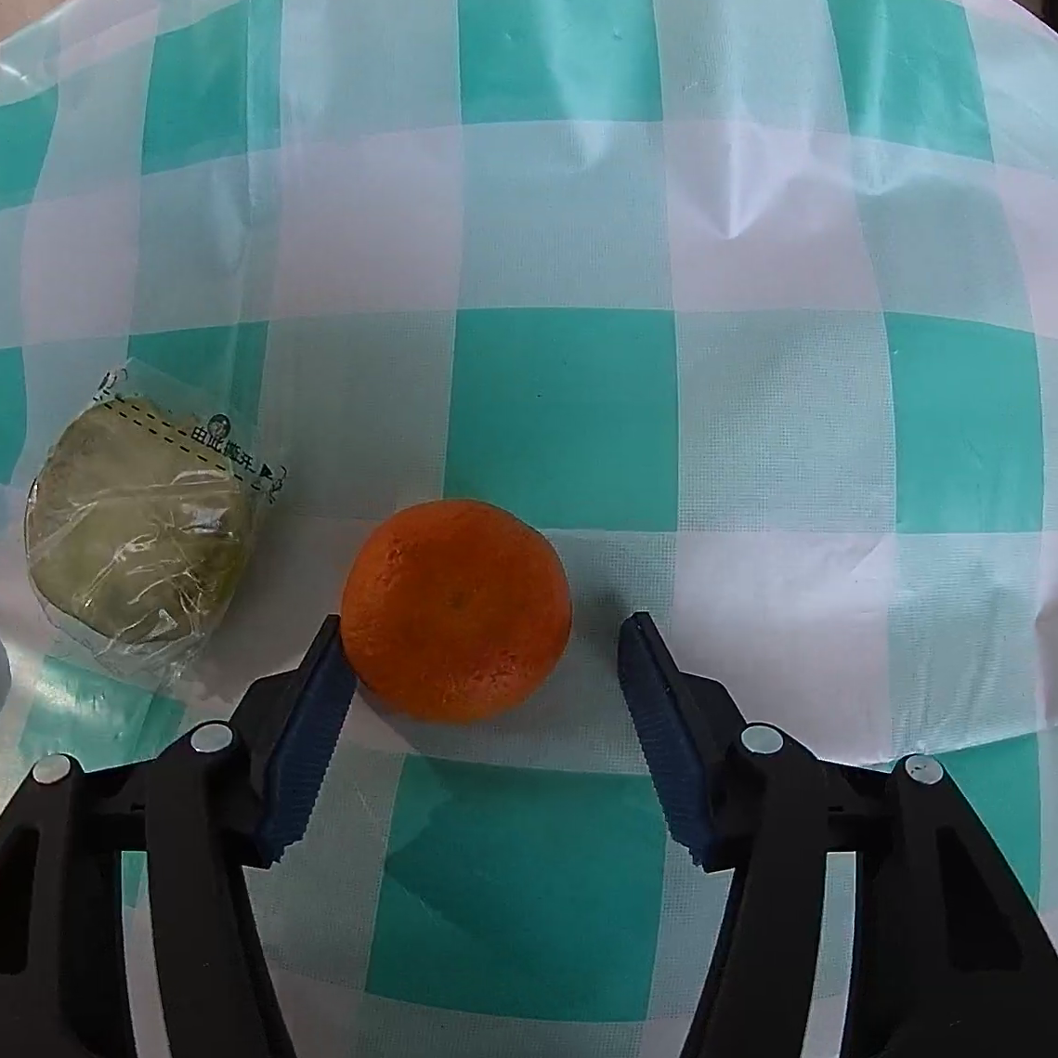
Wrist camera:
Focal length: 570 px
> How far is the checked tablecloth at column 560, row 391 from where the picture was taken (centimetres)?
13.9 cm
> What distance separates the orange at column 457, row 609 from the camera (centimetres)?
9.6 cm
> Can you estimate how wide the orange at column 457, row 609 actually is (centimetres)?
4.3 cm
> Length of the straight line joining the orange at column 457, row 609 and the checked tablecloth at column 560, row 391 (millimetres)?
66 mm
